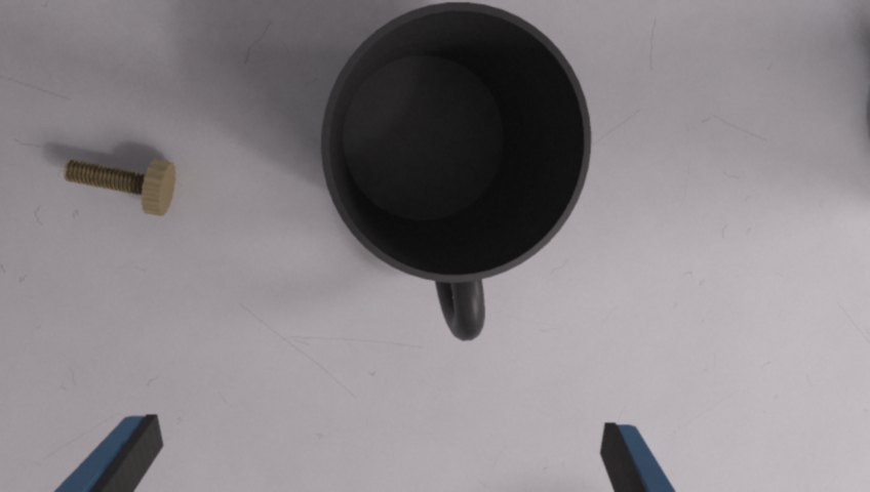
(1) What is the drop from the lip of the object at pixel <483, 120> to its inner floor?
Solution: 6.2 cm.
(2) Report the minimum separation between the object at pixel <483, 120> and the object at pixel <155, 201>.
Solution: 5.5 cm.
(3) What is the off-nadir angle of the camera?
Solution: 16°.
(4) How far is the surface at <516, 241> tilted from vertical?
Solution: 1°.
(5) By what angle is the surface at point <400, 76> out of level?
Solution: 0°.
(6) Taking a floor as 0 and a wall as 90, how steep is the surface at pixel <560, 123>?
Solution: 88°.
